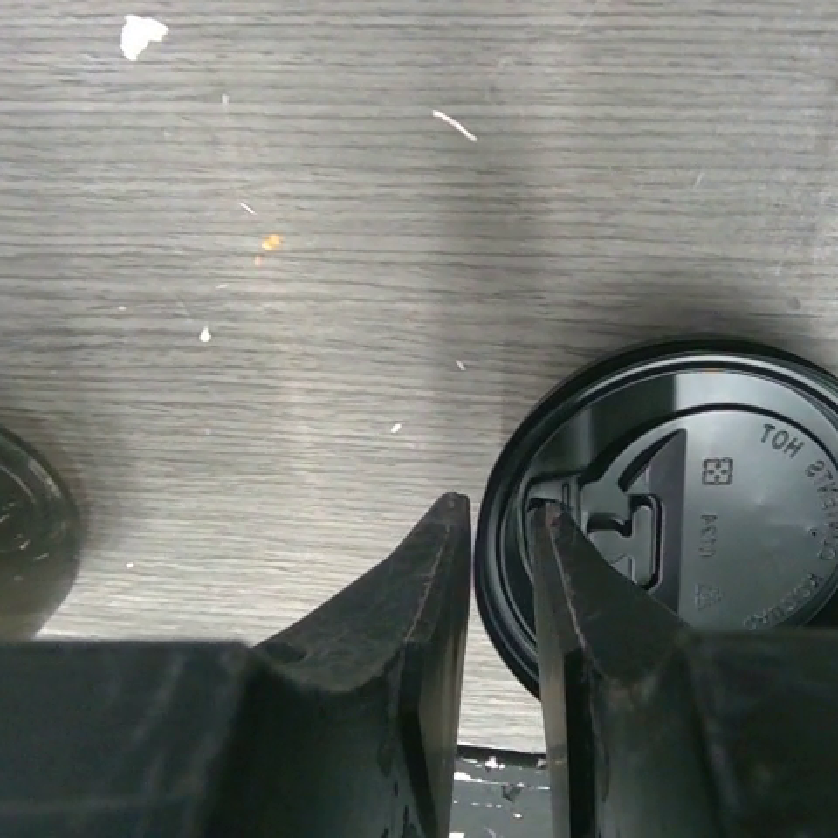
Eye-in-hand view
Say how far the tool tip is from the black lid.
Answer:
5.0 cm.
